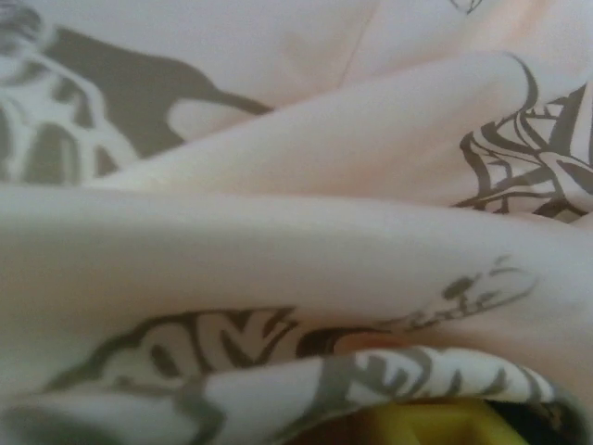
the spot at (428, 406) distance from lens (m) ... 0.06
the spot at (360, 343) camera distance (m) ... 0.08
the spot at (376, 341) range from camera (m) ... 0.08
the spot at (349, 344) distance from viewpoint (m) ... 0.08
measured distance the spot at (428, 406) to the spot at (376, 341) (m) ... 0.02
